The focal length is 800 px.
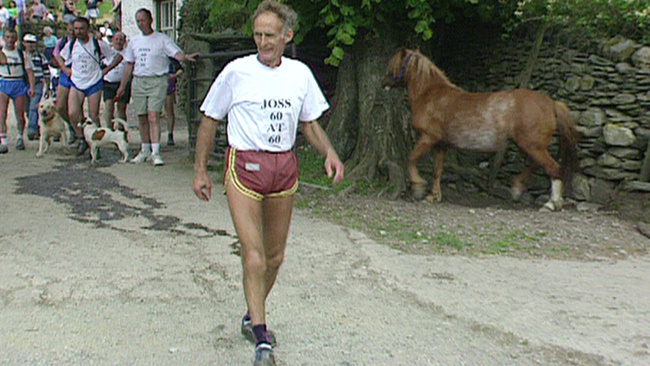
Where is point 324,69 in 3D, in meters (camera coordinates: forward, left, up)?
(11.58, 0.00, 1.63)

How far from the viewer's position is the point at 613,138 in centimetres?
887

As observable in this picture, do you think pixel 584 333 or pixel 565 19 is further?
pixel 565 19

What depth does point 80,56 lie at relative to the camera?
37.3ft

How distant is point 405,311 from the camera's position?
526 centimetres

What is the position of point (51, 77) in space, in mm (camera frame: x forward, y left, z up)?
(17891, 6076, 2336)

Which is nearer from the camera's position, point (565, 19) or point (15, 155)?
point (565, 19)

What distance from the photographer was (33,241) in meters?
6.73

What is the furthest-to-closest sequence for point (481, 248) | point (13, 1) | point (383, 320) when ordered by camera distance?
point (13, 1) → point (481, 248) → point (383, 320)

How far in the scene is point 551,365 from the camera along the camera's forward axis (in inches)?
174

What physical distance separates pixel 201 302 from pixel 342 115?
18.1ft

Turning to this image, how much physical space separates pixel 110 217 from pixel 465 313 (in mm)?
4047

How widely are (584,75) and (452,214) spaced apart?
94.8 inches

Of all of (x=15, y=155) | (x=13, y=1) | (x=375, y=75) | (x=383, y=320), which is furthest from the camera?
(x=13, y=1)

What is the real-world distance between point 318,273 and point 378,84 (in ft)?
14.7

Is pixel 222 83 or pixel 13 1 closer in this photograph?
pixel 222 83

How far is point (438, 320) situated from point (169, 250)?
8.27 feet

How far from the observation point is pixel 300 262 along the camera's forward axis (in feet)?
21.0

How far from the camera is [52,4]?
30.6 meters

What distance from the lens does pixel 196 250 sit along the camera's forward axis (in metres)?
6.62

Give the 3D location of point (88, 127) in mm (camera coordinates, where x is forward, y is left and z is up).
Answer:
(11227, 3303, 772)

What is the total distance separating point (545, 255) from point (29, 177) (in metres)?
6.48

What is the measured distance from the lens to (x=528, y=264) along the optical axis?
663 cm
